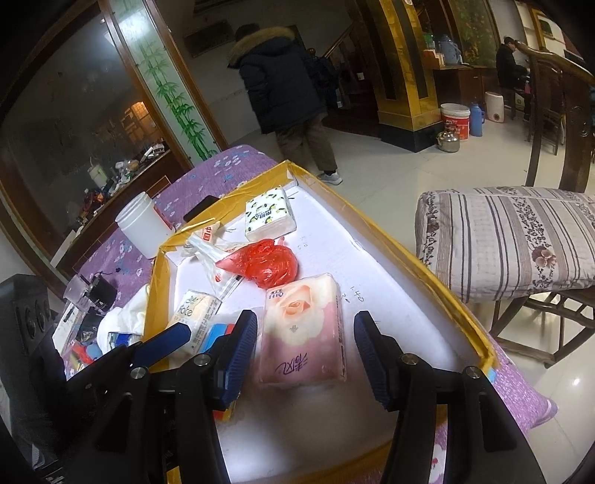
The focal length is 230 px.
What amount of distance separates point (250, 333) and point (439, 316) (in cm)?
10.6

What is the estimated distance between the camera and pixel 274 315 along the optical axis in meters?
0.153

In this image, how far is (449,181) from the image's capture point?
1295 millimetres

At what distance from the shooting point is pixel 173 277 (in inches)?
10.93

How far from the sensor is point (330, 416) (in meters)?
0.115

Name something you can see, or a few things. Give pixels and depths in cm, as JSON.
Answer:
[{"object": "pink rose pack", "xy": [301, 331], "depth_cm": 13.6}]

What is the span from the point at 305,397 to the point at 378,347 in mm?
80

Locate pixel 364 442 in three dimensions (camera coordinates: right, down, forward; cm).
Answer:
(3.6, 10.9, 9.6)

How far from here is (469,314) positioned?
3.48 inches

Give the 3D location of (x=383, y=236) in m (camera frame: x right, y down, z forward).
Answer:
(0.054, -0.012, 0.145)

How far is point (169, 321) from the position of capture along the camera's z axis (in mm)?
220

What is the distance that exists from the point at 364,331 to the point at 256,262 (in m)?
0.118

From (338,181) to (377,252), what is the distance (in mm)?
1610

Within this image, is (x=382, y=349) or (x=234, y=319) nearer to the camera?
(x=382, y=349)

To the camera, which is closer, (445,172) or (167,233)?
(167,233)

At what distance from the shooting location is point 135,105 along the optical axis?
82.7 cm

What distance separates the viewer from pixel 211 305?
204 mm

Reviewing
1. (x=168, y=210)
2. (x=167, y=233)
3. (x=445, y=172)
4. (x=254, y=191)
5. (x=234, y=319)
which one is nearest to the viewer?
(x=234, y=319)
